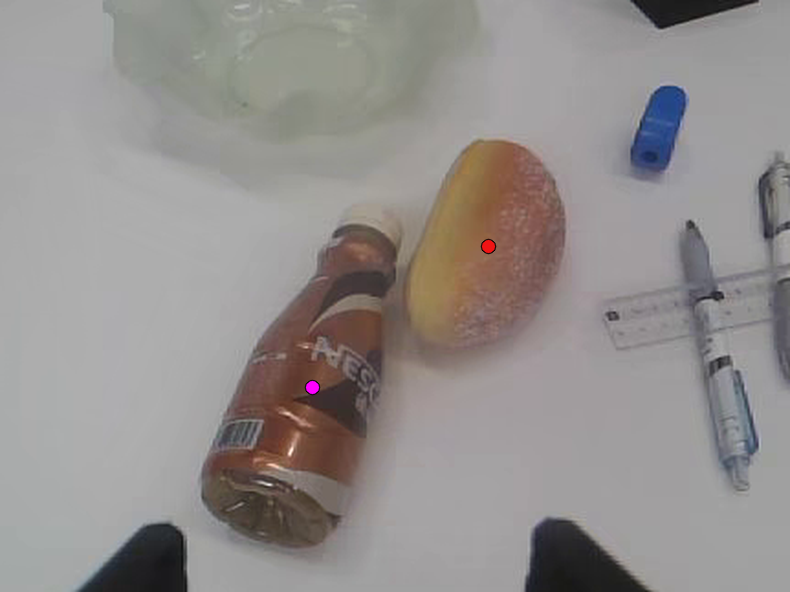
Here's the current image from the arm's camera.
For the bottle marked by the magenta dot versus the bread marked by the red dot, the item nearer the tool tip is the bottle.
